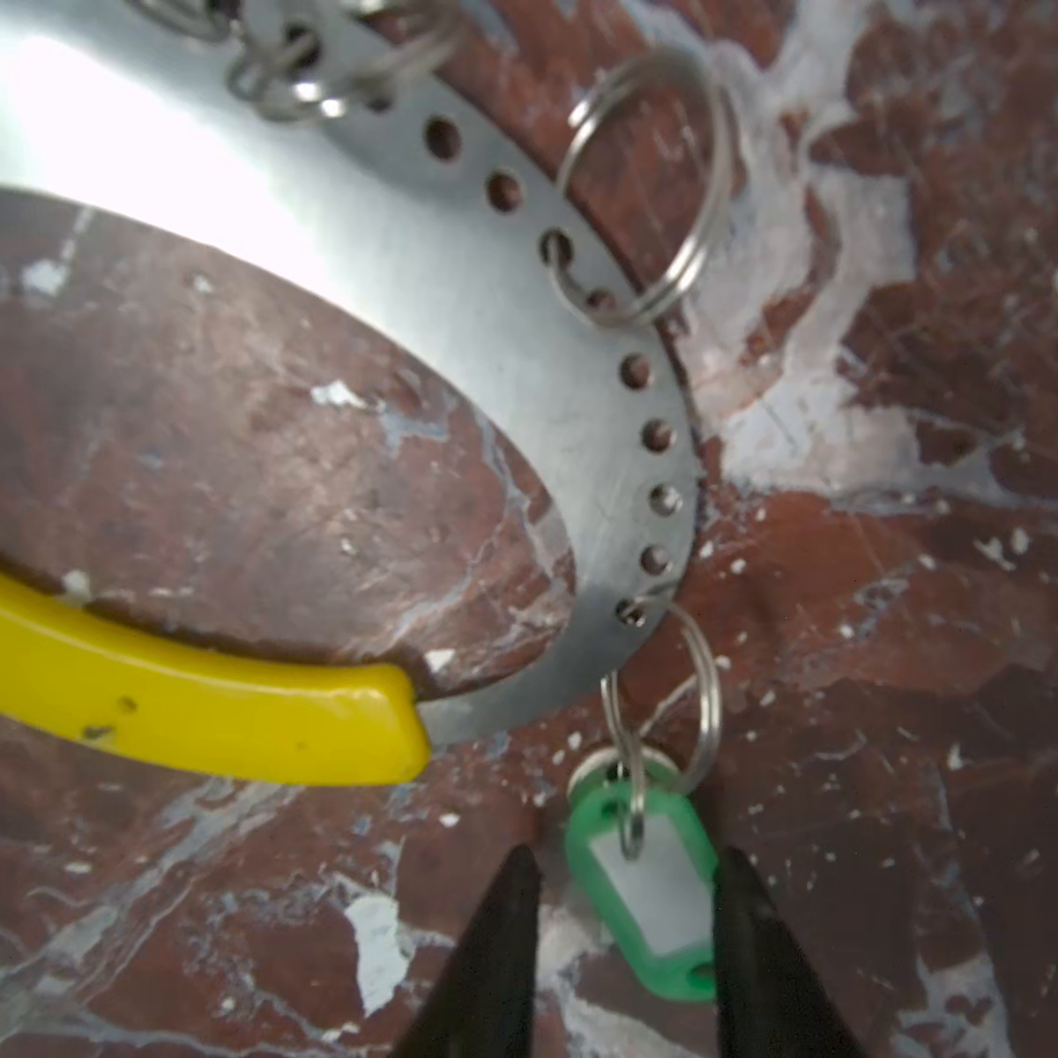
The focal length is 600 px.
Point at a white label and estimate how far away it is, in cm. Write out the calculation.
Position in the image: (660, 887)
Edges: (624, 905), (693, 866)
Size in pixels = sqrt((693 - 624)^2 + (905 - 866)^2) = 79 px
True size ≈ 1.3 cm
Depth = focal length * true size / size in pixels = 600 * 1.3 / 79 = 9.9 cm
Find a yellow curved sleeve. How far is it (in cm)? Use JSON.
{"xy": [167, 703], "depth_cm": 8.6}
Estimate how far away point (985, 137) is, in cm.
7.1
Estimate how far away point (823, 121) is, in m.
0.070
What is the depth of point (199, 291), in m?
0.073
